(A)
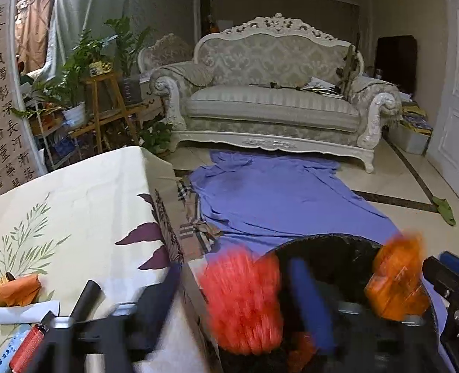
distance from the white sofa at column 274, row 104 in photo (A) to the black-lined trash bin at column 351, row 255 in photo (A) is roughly 1.349 m
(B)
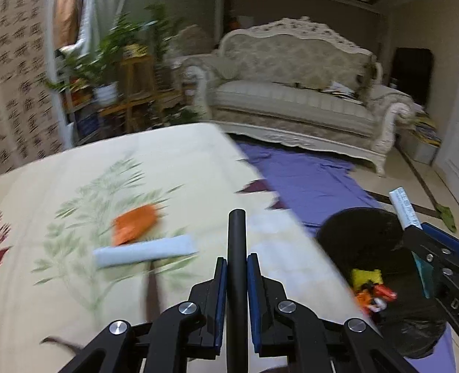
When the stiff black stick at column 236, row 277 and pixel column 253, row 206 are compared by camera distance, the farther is pixel column 253, row 206.
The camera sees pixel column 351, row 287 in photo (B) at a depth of 0.376 m.
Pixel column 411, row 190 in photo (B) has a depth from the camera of 1.433 m.
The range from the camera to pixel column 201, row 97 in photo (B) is 1.716 m.
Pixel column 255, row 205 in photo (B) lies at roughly 0.255 m from the camera.
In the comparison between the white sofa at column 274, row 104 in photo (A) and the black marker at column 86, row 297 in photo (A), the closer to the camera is the black marker.
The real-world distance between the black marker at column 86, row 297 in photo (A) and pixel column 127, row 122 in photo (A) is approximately 1.403 m.
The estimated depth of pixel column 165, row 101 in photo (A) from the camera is 1.674 m.
